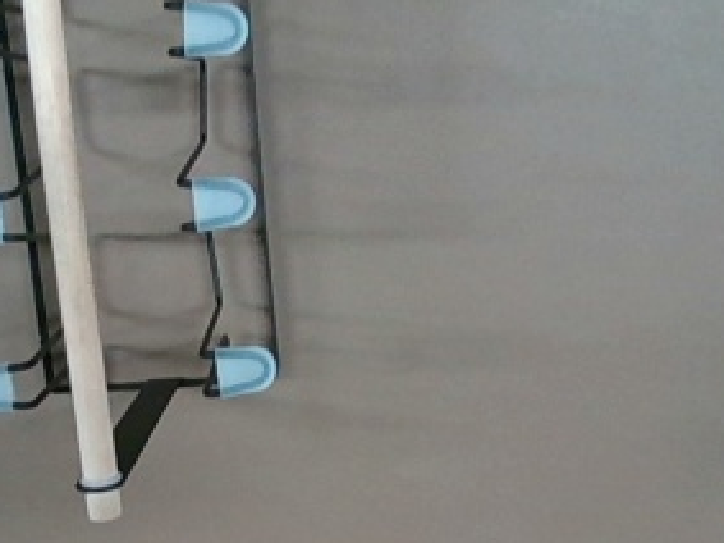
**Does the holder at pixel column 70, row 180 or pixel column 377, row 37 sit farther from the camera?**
Probably pixel column 377, row 37.

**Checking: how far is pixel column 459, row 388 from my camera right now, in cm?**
57.0 cm.

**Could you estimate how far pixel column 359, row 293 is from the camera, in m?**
About 0.558 m.

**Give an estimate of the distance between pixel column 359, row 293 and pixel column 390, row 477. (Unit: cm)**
About 11.2 cm apart.

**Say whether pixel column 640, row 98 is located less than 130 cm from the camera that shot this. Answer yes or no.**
yes

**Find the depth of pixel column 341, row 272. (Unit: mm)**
556 mm.

